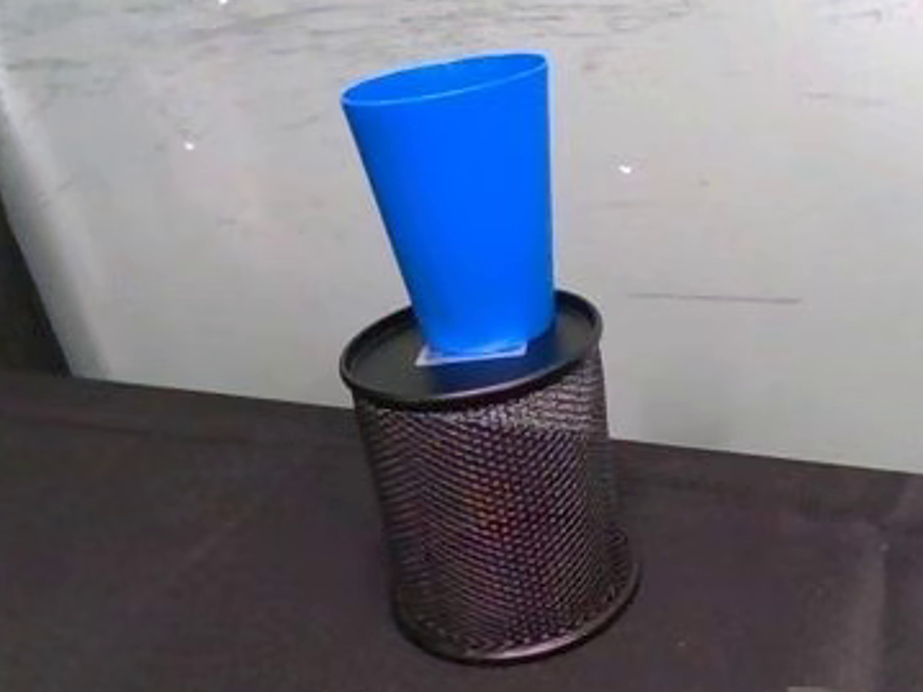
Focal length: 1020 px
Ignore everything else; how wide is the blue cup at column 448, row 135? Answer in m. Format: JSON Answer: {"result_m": 0.050}
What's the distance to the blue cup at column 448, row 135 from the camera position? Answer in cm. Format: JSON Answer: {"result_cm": 27.6}
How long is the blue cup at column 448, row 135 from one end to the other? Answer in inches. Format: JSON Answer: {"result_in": 3.8}
